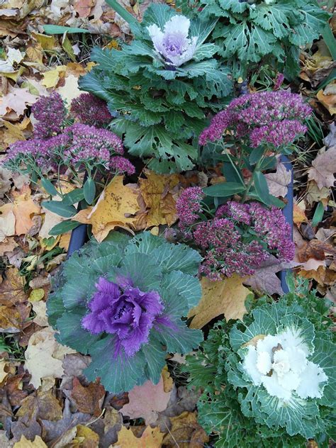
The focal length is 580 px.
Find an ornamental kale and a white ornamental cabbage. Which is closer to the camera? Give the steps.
Ornamental kale: at (161, 86), depth ~ 116.2 cm
White ornamental cabbage: at (284, 366), depth ~ 99.2 cm
Compare the depths: 99.2 < 116.2
Closer: white ornamental cabbage
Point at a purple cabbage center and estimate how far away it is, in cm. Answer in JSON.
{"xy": [122, 313], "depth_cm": 97.0}
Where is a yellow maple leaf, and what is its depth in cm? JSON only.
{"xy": [111, 210], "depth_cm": 130.3}
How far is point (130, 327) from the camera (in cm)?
97.6
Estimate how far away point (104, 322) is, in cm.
96.4
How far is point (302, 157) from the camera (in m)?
1.48
